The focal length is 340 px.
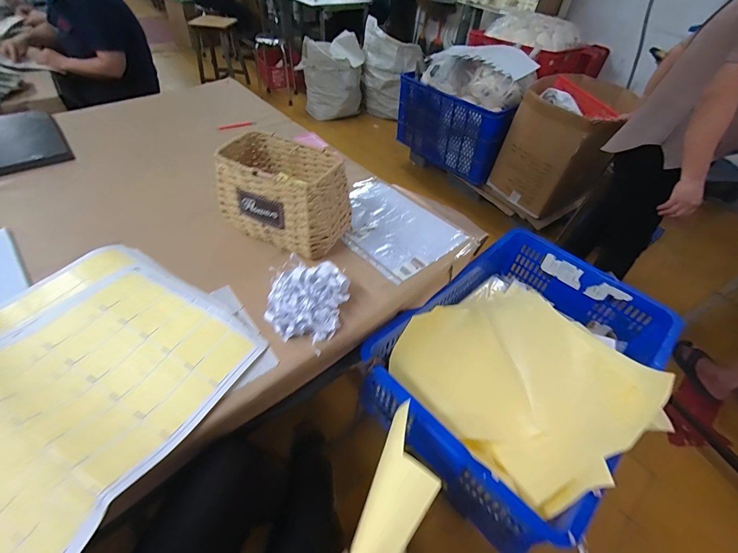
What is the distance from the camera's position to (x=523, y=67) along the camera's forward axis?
5.133ft

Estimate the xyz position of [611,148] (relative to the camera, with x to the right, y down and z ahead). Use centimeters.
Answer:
(83.8, -44.3, 118.2)

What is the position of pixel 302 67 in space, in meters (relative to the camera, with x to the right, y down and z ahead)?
(-0.451, -1.420, 2.325)

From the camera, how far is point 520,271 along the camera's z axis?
0.953 metres

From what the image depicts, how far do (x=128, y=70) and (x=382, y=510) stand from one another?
1650 millimetres

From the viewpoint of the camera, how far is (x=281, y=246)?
67.7cm

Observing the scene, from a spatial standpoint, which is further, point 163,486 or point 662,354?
point 662,354

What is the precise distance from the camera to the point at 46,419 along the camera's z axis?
0.422 metres

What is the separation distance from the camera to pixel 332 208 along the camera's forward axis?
2.096 ft

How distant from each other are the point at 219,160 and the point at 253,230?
141 mm

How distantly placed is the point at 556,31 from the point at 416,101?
75.8 centimetres

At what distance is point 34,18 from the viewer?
123.4cm

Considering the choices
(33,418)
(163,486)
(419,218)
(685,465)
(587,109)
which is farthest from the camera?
(587,109)

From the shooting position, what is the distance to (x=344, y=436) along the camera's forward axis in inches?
38.78

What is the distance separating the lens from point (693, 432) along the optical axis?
47.75 inches

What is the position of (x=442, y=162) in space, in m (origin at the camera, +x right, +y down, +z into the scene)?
(0.431, -0.668, 1.997)

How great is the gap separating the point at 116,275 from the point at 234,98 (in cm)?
96.8

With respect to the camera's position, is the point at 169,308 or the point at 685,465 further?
the point at 685,465

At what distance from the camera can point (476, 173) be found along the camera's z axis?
6.104ft

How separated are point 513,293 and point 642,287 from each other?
1.180 m

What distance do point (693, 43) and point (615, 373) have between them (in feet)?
3.413

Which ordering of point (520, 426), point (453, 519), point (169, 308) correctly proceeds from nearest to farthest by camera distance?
point (169, 308)
point (520, 426)
point (453, 519)

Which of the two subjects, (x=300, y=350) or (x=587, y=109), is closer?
(x=300, y=350)
